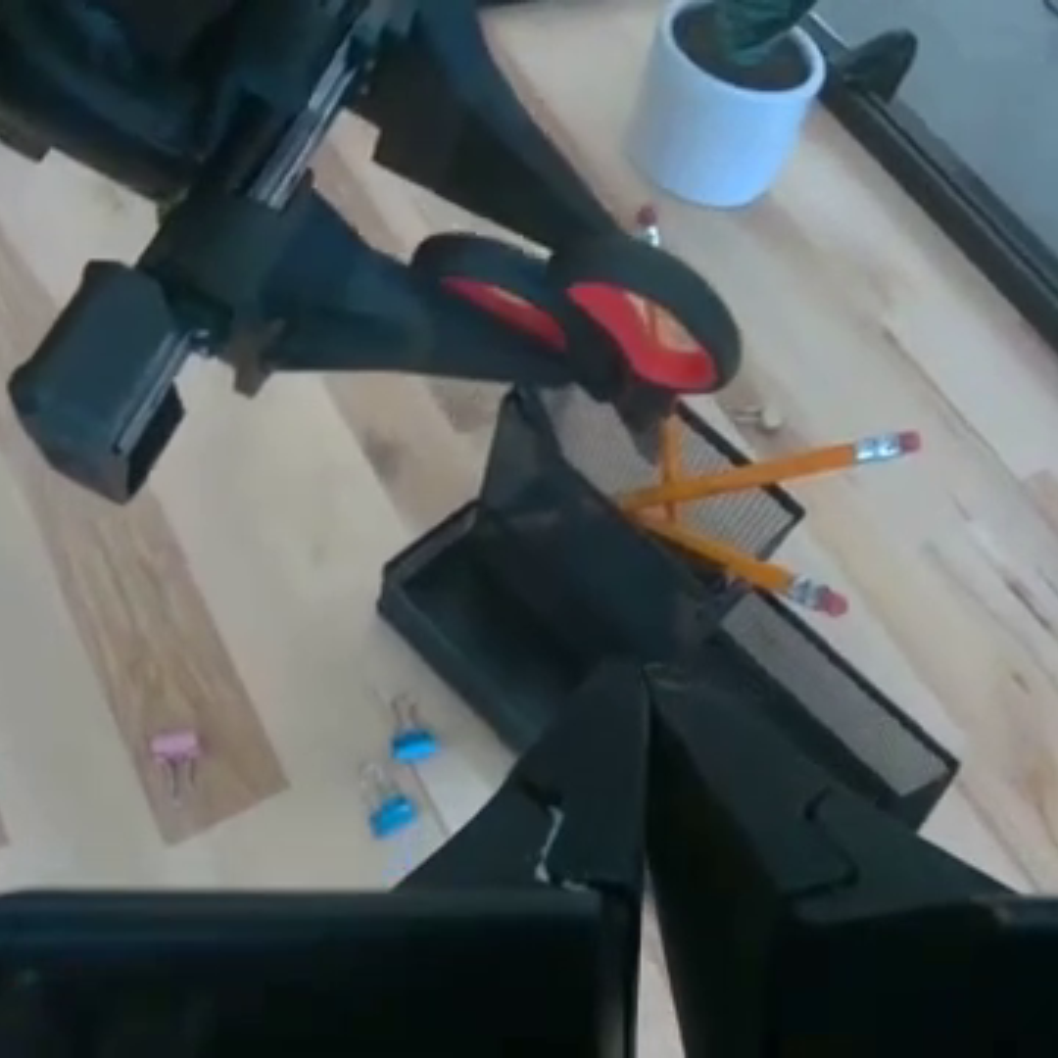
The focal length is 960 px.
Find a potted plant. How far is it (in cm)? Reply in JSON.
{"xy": [733, 72], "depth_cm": 51.6}
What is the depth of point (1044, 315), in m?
0.564
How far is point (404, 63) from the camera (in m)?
0.226
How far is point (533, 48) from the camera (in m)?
0.601
